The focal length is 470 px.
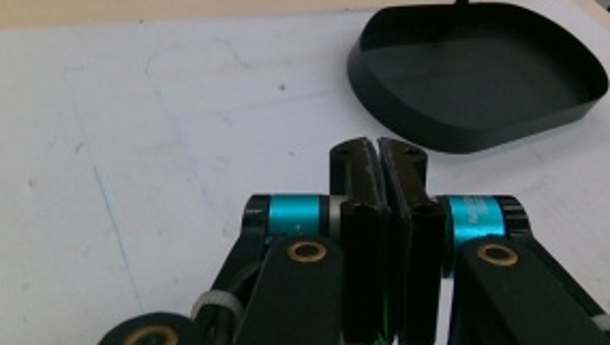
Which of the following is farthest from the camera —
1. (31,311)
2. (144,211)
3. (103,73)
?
(103,73)

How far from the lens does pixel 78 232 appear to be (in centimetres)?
25.0

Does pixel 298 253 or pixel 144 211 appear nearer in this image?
pixel 298 253

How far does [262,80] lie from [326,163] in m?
0.088

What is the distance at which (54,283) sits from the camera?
231 mm

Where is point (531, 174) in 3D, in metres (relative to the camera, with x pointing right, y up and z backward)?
(0.188, -0.002, -0.374)

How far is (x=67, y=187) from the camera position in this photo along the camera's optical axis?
264 millimetres

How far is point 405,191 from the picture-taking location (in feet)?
0.284

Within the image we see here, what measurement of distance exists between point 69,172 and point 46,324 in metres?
0.087

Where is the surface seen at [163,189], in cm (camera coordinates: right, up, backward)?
(-8.3, -1.0, -27.8)

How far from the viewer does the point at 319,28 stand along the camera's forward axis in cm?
42.3

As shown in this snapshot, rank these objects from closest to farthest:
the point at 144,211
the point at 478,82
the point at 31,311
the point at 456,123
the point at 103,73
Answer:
the point at 31,311 < the point at 144,211 < the point at 103,73 < the point at 456,123 < the point at 478,82

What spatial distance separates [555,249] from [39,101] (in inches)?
14.26

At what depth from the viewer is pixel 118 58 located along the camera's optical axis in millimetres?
335

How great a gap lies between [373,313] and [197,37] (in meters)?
0.331

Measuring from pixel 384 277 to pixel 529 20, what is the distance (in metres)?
0.521

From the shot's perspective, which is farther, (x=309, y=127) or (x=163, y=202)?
(x=309, y=127)

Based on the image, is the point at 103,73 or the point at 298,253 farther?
the point at 103,73

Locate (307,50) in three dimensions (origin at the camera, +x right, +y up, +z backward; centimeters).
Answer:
(0.2, 10.5, -39.9)

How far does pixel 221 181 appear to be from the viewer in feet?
0.958

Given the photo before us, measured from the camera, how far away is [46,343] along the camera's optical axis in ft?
0.705

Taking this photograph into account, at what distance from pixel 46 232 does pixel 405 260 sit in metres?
0.224

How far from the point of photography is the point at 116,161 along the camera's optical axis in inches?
11.09
